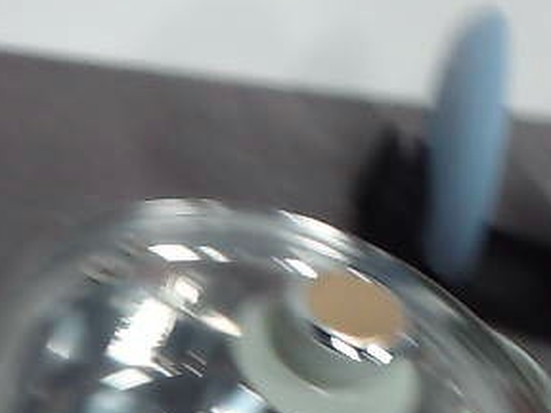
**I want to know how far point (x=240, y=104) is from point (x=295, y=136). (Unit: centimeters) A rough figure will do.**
Around 6 centimeters

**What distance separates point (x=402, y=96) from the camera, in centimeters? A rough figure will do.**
Around 97 centimeters

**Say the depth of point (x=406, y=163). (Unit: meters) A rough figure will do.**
Around 0.70 meters

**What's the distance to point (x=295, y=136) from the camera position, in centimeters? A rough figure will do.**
Around 82 centimeters

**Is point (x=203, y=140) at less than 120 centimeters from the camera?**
Yes

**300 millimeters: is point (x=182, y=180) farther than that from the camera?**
Yes

